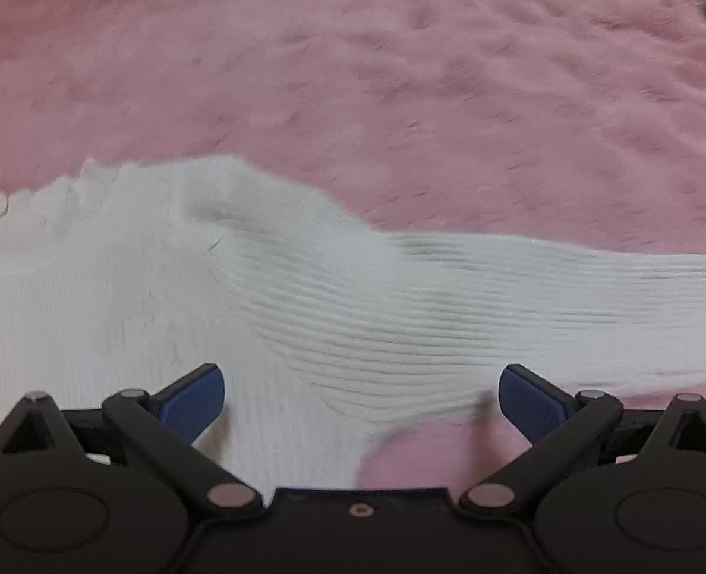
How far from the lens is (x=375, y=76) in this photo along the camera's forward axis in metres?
0.346

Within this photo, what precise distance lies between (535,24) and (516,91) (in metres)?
0.175

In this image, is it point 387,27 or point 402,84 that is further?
point 387,27

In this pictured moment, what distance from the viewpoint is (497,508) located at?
5.8 centimetres

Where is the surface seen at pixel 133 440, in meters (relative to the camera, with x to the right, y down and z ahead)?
(-0.043, 0.031, 0.076)

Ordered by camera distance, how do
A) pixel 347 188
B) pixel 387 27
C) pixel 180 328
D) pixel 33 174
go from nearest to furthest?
pixel 180 328
pixel 347 188
pixel 33 174
pixel 387 27

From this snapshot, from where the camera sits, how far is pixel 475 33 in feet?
1.255

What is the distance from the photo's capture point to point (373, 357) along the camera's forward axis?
0.202 m

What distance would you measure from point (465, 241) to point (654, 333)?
116mm

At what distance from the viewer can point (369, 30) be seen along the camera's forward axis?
1.330ft

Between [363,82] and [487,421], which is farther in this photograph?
[363,82]

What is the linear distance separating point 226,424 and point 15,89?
24.03 inches

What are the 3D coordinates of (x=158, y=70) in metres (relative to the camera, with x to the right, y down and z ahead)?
(-0.214, -0.231, 0.404)

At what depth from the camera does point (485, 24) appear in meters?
0.396

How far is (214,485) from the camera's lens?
0.065 meters

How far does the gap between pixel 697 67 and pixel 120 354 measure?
54.2cm

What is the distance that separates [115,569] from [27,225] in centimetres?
33.5

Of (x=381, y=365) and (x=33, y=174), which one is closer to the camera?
(x=381, y=365)

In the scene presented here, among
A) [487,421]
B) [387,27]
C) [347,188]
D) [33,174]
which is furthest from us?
[387,27]

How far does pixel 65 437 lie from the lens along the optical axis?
0.236 ft

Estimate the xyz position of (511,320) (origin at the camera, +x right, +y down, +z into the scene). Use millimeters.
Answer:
(77, 17, 205)

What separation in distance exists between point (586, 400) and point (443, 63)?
338 mm

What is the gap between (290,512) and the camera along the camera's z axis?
0.196ft
